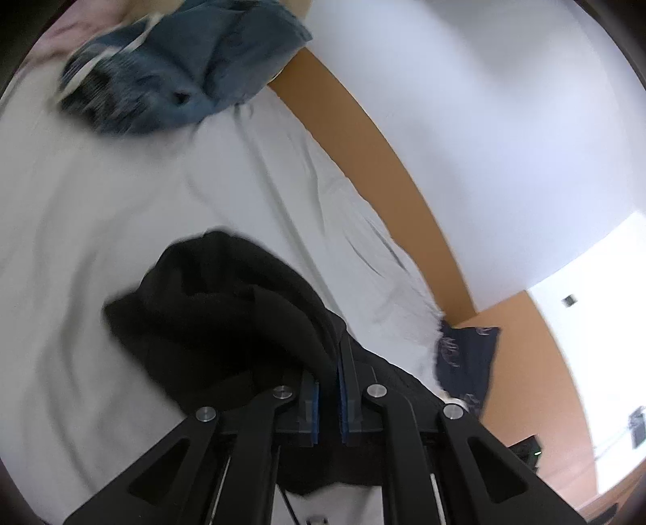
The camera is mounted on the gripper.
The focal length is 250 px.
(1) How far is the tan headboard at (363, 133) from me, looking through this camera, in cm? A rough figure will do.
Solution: 75
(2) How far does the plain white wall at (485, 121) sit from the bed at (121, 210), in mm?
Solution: 1056
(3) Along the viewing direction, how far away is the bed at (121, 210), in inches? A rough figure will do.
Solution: 7
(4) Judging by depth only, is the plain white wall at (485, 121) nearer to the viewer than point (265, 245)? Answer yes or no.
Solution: no
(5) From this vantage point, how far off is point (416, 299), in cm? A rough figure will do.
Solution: 96
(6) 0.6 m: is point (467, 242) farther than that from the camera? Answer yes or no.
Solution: yes
